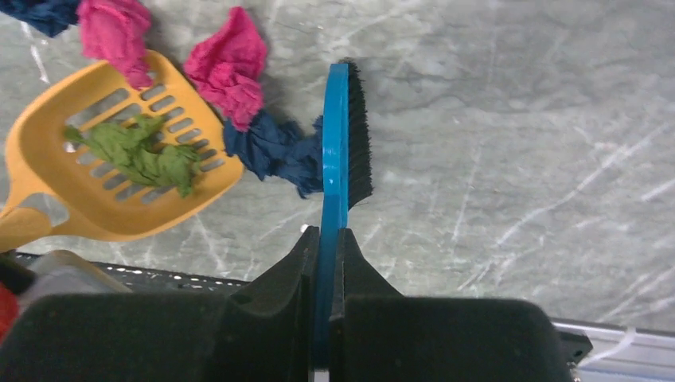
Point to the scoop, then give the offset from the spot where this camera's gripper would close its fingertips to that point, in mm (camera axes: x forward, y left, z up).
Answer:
(119,199), offset (90, 151, 12)

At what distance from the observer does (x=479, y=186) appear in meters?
0.243

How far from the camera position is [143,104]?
0.218 metres

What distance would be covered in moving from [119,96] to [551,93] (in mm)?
267

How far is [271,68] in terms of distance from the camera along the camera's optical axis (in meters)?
0.205

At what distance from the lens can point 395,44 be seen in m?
0.194

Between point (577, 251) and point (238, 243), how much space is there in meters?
0.275

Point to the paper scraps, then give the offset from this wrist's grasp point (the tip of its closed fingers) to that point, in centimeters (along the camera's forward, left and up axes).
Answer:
[227, 72], offset (4.1, 5.9, 8.4)

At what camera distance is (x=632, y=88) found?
0.199 m

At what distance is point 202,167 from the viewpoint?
0.236 metres

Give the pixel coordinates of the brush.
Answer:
[338, 119]

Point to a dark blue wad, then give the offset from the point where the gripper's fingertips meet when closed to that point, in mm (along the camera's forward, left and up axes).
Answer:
(275, 151), offset (70, 38, 43)

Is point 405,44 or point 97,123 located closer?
point 405,44

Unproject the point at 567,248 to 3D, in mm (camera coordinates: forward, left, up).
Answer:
(272, -178, -47)

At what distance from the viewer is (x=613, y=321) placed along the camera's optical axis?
1.047 ft

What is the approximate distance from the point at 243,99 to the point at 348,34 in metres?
0.070

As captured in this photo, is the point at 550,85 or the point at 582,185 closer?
the point at 550,85

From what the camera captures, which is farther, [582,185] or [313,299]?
[582,185]

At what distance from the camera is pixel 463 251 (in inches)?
10.98

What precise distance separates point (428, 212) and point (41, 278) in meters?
0.220

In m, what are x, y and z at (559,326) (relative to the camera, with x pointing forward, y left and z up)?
(0.325, -0.205, -0.130)
